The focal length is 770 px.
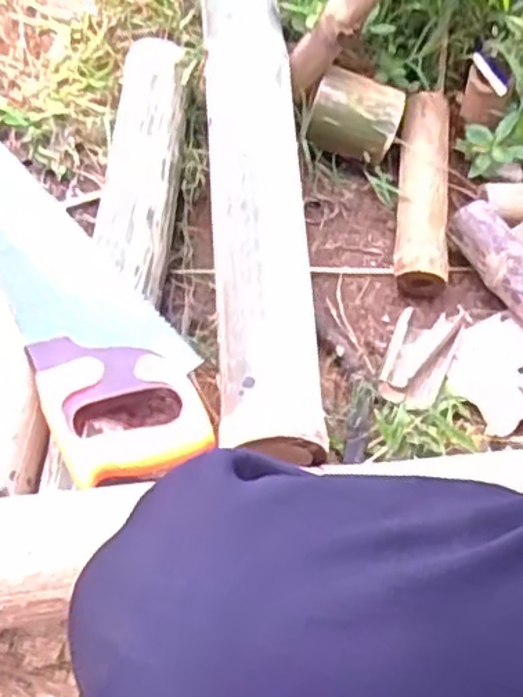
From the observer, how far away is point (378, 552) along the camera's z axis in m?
0.261

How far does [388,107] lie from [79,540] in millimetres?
542

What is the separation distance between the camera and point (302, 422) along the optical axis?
58.1 centimetres

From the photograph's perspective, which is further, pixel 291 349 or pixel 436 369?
pixel 436 369

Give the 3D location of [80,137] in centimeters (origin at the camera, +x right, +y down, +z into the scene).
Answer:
(-19.4, -22.6, 84.2)

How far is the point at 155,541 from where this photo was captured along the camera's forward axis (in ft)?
0.881

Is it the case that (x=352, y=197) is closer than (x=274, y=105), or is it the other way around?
(x=274, y=105)

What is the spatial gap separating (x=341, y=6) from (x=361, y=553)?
0.615 meters

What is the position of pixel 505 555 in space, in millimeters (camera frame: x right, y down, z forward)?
(86, 73, 267)

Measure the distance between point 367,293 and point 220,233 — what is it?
204mm

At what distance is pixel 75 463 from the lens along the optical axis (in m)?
0.584

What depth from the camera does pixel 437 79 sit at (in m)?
0.872

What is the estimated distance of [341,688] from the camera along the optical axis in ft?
0.786

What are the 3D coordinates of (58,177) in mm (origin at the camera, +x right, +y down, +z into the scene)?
(-214, -180, 826)

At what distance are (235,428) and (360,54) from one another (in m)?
0.496

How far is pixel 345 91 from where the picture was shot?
799 mm

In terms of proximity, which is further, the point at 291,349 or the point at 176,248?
the point at 176,248

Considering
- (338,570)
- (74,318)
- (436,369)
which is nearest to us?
(338,570)

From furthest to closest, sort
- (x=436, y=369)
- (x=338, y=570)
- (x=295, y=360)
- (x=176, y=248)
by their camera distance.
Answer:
1. (x=176, y=248)
2. (x=436, y=369)
3. (x=295, y=360)
4. (x=338, y=570)

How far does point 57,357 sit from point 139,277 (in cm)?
10.9

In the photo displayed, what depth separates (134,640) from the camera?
243 mm

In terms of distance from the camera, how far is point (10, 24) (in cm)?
87.1

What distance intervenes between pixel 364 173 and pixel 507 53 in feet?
0.603
